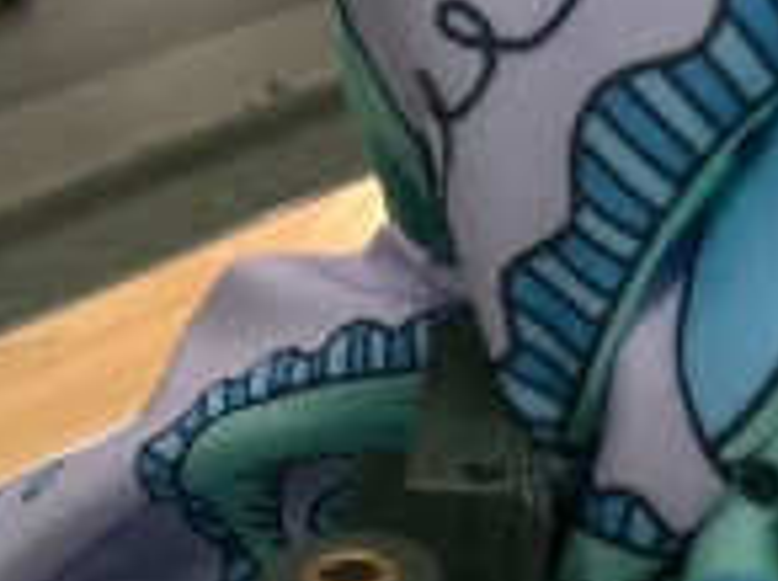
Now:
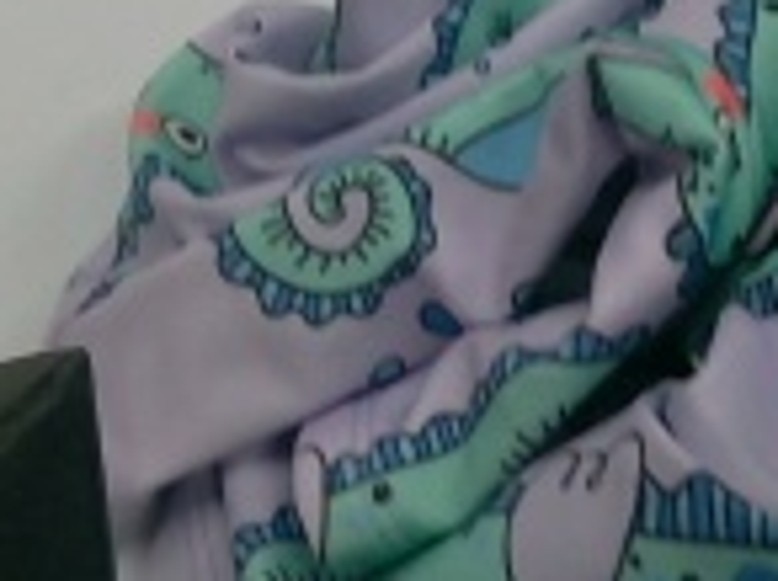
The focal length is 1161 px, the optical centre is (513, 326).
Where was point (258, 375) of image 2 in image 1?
out of view
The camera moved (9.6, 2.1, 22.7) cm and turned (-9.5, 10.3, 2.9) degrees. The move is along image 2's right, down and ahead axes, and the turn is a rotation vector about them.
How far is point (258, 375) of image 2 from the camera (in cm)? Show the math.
Match in image 1: out of view, so can't triangulate
Estimated depth ≈ 18.4 cm
